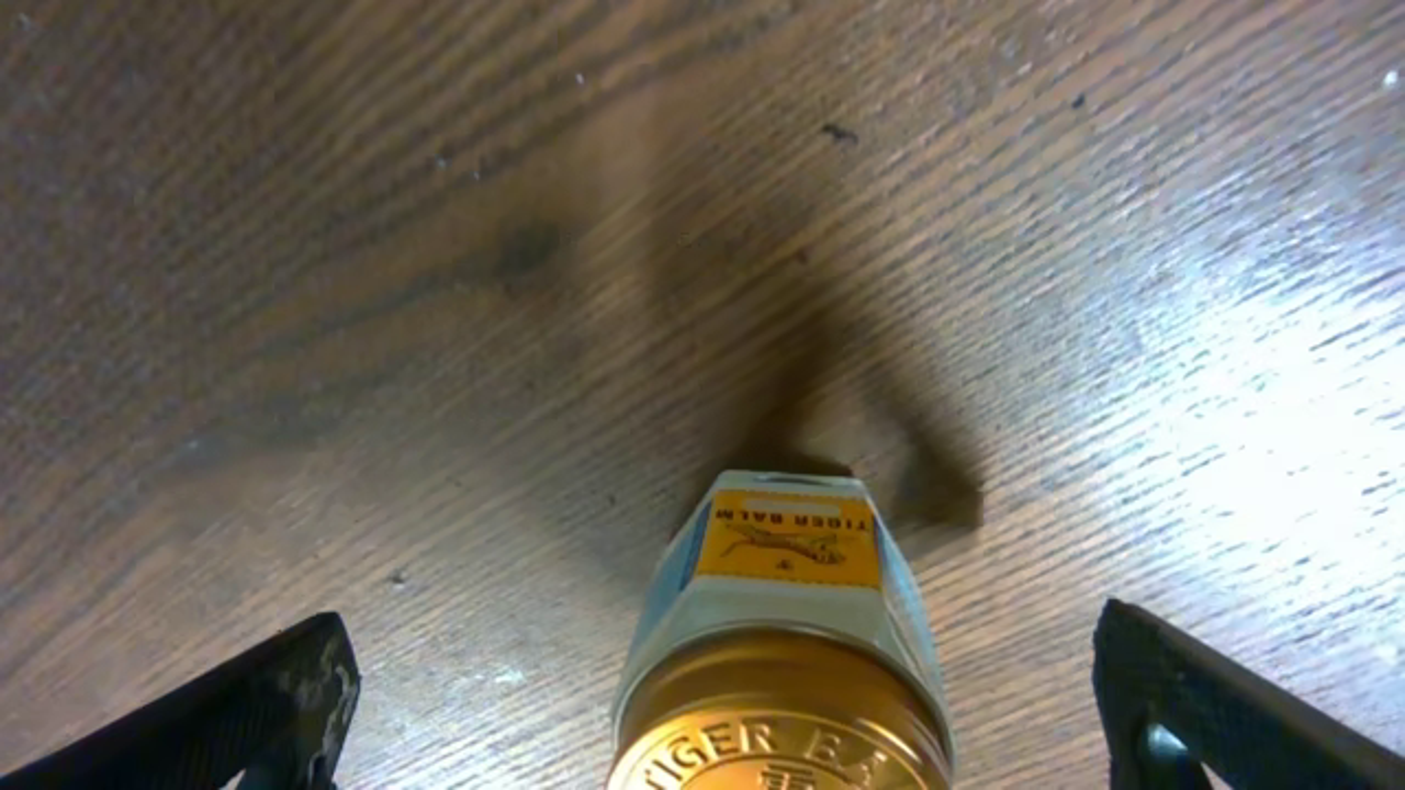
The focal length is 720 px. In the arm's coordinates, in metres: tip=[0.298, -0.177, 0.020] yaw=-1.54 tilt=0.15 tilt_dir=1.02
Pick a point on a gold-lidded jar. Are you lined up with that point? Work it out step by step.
Gold-lidded jar: at (782, 657)
Going straight down, the gripper lands at: (694, 654)
Error right in the picture ~ 0.011 m
Error up in the picture ~ 0.013 m
Picture right, in the arm's axes = (cos(yaw), sin(yaw)) = (cos(-1.54), sin(-1.54)) = (0.031, -1.000)
Picture up, in the arm's axes = (-sin(yaw), cos(yaw)) = (1.000, 0.031)
Move = error right * picture right + error up * picture up = 0.011 * (0.031, -1.000) + 0.013 * (1.000, 0.031) = (0.013, -0.011) m
Goal = tip + move = (0.298, -0.177) + (0.013, -0.011) = (0.311, -0.188) m
Distance to move = sqrt(0.013**2 + (-0.011)**2) = 0.017 m
Lined up (within 0.02 m)? 0.017 < 0.02, so yes
